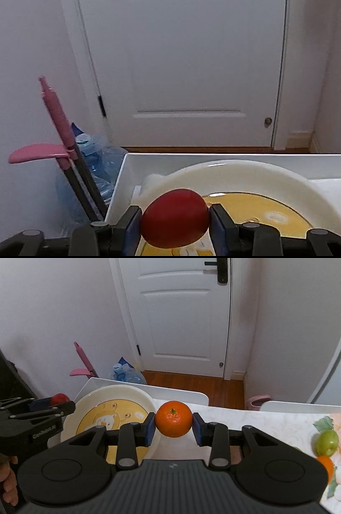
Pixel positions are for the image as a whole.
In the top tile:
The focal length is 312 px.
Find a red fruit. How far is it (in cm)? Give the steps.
Pixel: (175, 218)
Edges: (165, 193), (183, 246)
Apparent size = √((183 − 165)² + (246 − 193)²) = 56 px
Actual size ≈ 2.6 cm
Depth = focal length × actual size ÷ apparent size = 312 × 2.6 ÷ 56 = 14.5 cm
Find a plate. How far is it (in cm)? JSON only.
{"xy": [268, 175], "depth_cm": 28.4}
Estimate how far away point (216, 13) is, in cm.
103.7
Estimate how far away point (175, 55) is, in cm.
116.2
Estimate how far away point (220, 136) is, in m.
1.413
